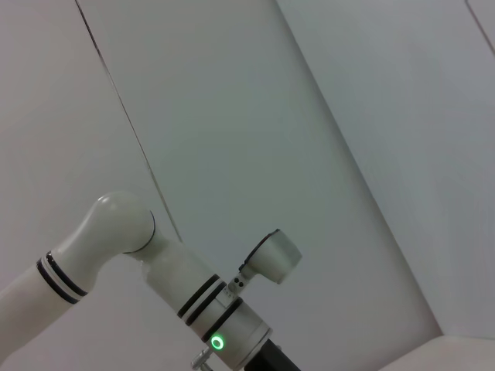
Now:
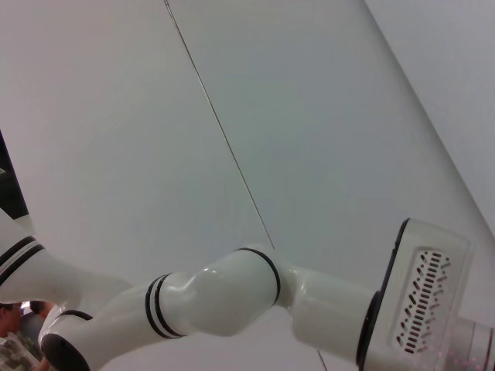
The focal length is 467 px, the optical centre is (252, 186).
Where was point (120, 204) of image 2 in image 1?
[19, 209]
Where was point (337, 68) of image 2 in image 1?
[252, 72]
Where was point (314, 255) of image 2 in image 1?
[227, 258]
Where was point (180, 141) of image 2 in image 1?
[88, 142]
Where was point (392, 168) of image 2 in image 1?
[304, 172]
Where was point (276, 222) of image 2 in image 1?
[190, 225]
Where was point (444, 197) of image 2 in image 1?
[351, 199]
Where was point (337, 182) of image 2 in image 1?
[251, 185]
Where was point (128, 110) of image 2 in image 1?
[29, 107]
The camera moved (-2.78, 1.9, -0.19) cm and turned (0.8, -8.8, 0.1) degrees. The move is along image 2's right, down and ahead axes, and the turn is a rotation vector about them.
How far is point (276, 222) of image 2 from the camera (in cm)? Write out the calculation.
Same point in image 1: (190, 225)
Lens distortion: small
Corrected for the turn = (190, 225) rotated by (-0.8, 8.8, -0.1) degrees = (262, 231)
Shift in x = 262 - 276 = -14 px
Pixels from centre = 262 - 252 = 10 px
Depth = (focal length * move right - pixels from centre * move ahead) / shift = (467 * (-2.78) - 10 * (-0.19)) / (-14) = (-1298.26 - (-1.9)) / (-14) = -1296.36 / (-14) = 92.6 cm
